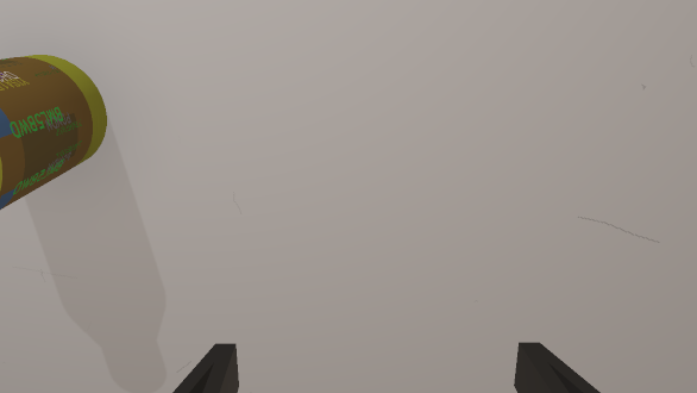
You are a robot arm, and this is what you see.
Give me the in-plane correction for aiming the gripper at the bottle. (in cm) Return JSON. Count right and up as positive.
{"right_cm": -12.2, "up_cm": 4.3}
Quick one: fingertip distance to the surface at column 380, row 300 (cm)? Return JSON.
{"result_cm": 15.3}
the depth at the bottle (cm)? Return JSON.
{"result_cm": 17.9}
